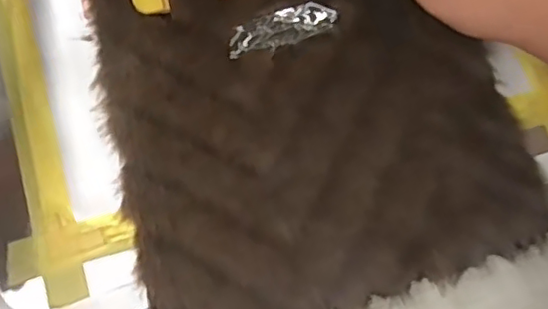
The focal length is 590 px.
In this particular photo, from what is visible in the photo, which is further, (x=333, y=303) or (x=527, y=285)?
(x=527, y=285)

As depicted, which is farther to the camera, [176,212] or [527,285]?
[527,285]

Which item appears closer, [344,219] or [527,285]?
[344,219]

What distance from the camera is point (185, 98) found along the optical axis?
37.3 cm

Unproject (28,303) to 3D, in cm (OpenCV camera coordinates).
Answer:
(-14.2, 8.5, 36.4)

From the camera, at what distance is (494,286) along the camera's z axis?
0.394 m

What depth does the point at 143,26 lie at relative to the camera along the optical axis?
379 millimetres

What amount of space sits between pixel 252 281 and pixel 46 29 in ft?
0.687

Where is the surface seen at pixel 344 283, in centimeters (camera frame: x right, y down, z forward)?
(4.2, 7.4, 35.9)

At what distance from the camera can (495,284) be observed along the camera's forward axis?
15.52 inches

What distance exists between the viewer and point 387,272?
0.361 metres

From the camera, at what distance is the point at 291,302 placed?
0.357 m

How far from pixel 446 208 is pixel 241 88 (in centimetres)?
14.8

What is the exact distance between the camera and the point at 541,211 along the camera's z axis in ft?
1.212

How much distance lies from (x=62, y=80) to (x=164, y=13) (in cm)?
7.8

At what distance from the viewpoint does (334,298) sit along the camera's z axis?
36.0cm

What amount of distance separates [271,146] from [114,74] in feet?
0.358

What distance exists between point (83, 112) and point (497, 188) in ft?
0.867

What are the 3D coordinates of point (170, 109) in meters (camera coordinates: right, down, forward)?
(-0.064, -0.029, 0.371)

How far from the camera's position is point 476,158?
1.214 feet

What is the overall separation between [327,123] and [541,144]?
0.146m
